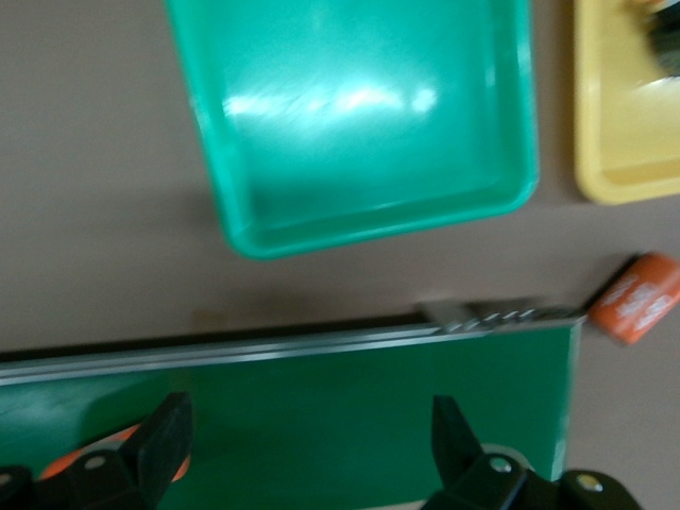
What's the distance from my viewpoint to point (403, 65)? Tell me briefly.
Point (403, 65) has a depth from the camera of 320 millimeters.
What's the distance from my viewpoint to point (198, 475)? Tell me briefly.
Point (198, 475) has a depth from the camera of 317 millimeters.
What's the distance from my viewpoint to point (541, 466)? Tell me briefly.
Point (541, 466) has a depth from the camera of 354 millimeters.
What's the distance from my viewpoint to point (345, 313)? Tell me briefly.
Point (345, 313) has a depth from the camera of 369 millimeters.
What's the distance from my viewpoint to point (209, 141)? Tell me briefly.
Point (209, 141) has a depth from the camera of 299 millimeters.
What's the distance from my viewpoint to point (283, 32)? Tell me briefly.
Point (283, 32) has a depth from the camera of 306 millimeters.
